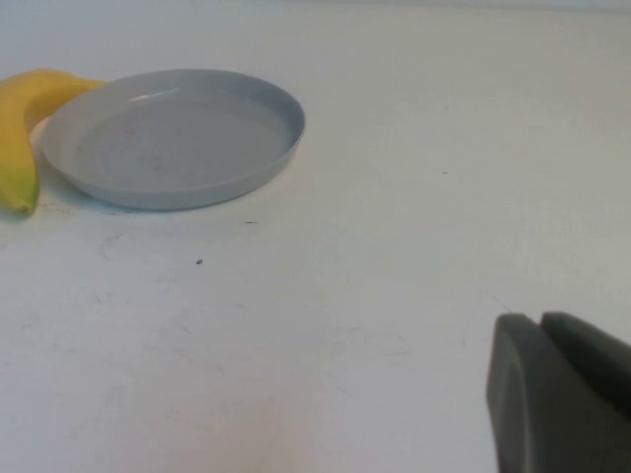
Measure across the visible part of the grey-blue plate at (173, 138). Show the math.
Physical span ≈ 18.1 cm
Edges: (44, 153), (304, 127)
Apparent span = √((304 - 44)² + (153 - 127)²) = 261 px
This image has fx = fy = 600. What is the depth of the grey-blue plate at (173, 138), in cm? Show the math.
Depth = focal length × physical span / apparent span = 600 × 18.1 / 261 = 41.6 cm
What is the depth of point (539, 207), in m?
0.400
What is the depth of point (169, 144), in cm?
44.4
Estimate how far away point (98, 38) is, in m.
0.625
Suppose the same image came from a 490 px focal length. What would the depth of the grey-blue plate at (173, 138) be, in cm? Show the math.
Depth = focal length × physical span / apparent span = 490 × 18.1 / 261 = 34.0 cm
